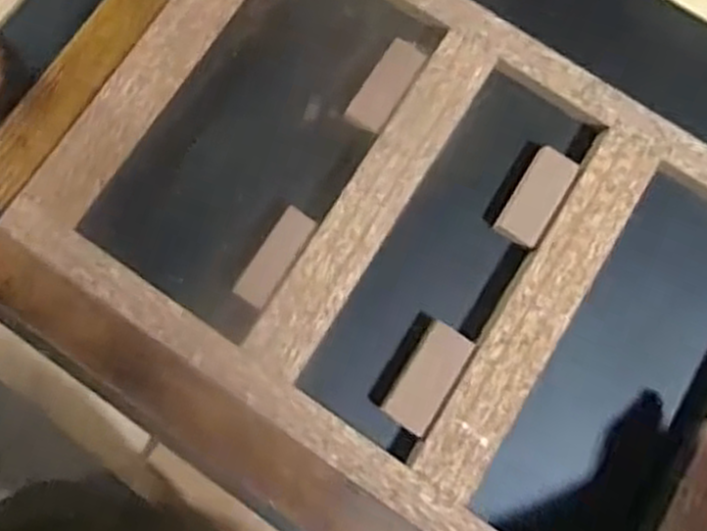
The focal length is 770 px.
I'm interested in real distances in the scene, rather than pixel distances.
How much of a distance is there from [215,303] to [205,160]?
0.112m

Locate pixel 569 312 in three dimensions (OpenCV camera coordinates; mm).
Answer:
(157, 30, 628)

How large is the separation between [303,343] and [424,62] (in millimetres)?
247

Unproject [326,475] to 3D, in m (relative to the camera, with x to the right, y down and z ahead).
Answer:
(-0.024, 0.147, 0.586)

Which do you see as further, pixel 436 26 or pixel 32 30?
pixel 436 26

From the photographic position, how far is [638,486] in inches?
25.35

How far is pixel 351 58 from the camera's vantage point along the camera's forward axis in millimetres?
625

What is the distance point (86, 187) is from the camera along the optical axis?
0.567 m

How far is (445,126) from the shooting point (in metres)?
0.623

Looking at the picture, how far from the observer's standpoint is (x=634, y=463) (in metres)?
0.649

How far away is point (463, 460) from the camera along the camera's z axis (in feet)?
1.984

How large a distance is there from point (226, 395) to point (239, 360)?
2.7cm

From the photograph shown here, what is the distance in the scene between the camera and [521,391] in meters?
0.617

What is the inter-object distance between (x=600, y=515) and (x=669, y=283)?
0.654 ft

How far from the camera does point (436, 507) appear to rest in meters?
0.594

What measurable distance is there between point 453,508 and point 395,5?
387 mm

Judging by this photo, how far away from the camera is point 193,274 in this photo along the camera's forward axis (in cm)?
58.3

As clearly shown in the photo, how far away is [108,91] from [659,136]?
1.466 ft

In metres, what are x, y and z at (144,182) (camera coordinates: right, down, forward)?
(-0.164, -0.064, 0.580)
